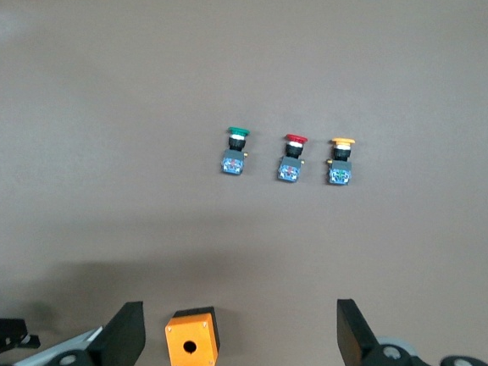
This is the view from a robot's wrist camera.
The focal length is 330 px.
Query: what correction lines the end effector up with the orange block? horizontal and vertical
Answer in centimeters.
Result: Left by 10.1 centimeters, down by 21.3 centimeters
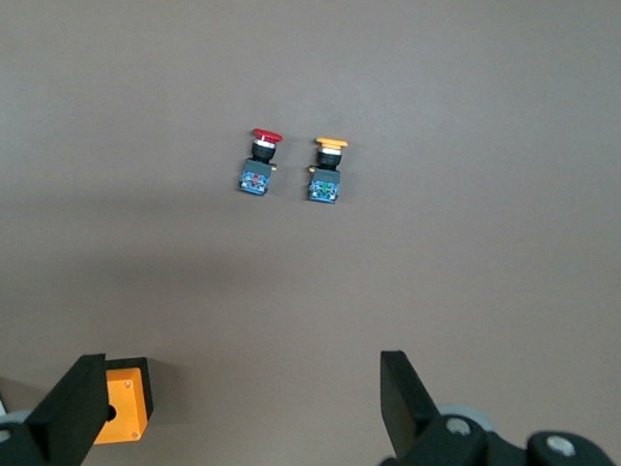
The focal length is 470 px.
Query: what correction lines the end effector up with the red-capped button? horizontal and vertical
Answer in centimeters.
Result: Right by 0.6 centimeters, up by 8.0 centimeters
